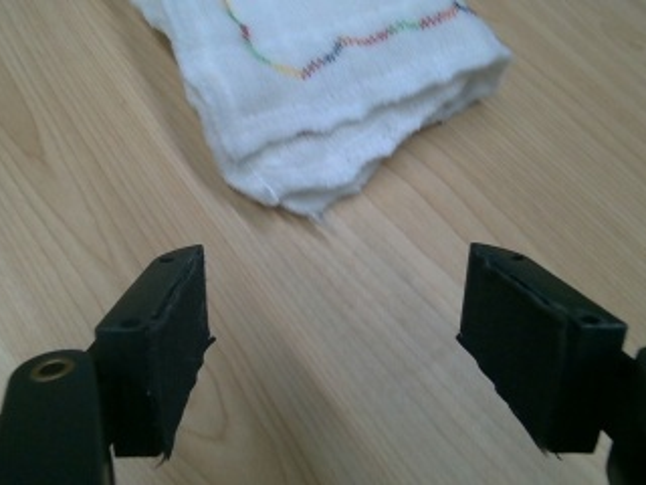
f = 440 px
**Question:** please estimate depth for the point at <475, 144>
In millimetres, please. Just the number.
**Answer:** 204

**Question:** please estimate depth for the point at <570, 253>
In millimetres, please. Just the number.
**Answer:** 189

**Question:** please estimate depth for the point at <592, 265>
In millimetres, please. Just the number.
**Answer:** 189

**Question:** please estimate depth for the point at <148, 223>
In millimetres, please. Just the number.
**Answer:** 155

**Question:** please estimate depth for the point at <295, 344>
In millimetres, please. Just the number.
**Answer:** 148

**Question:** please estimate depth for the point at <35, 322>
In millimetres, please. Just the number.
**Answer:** 133

